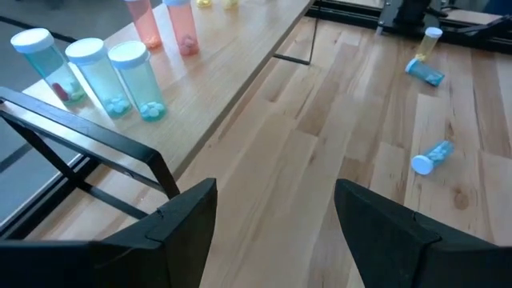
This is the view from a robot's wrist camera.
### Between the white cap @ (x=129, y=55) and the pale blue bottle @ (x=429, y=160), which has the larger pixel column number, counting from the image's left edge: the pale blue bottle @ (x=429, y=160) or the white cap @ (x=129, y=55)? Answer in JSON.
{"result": "the pale blue bottle"}

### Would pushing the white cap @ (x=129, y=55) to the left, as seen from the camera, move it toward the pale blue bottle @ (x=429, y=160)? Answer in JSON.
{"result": "no"}

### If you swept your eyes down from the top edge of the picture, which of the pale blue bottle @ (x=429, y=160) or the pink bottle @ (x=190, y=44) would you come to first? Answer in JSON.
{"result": "the pink bottle"}

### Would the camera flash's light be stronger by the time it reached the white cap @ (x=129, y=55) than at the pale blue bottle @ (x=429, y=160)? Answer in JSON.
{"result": "yes"}

